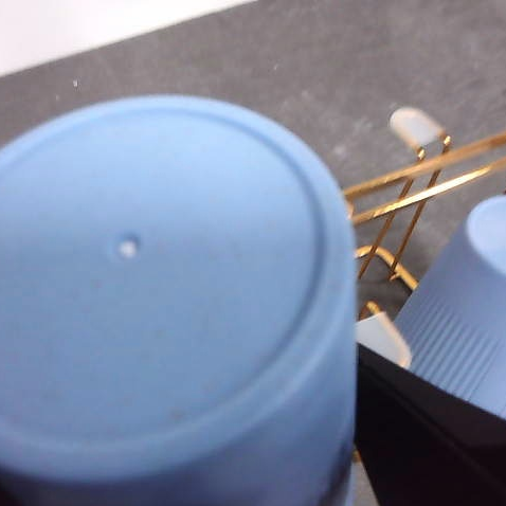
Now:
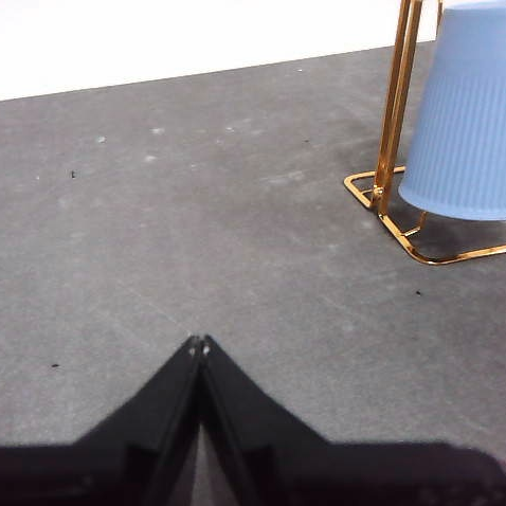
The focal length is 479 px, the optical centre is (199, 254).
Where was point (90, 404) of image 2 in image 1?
out of view
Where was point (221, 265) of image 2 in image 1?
out of view
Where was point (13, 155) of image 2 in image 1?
out of view
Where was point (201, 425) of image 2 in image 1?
on the gripper
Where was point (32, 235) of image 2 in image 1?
out of view
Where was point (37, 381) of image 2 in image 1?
out of view
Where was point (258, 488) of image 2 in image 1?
on the gripper
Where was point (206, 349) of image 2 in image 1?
on the gripper
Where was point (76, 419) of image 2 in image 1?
out of view
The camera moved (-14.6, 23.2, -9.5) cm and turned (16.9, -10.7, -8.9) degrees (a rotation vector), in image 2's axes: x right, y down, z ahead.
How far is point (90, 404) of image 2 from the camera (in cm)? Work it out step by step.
Match in image 1: out of view, so can't triangulate
Depth ≈ 24.9 cm
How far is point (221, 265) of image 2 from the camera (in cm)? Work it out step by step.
Match in image 1: out of view, so can't triangulate
Depth ≈ 33.5 cm
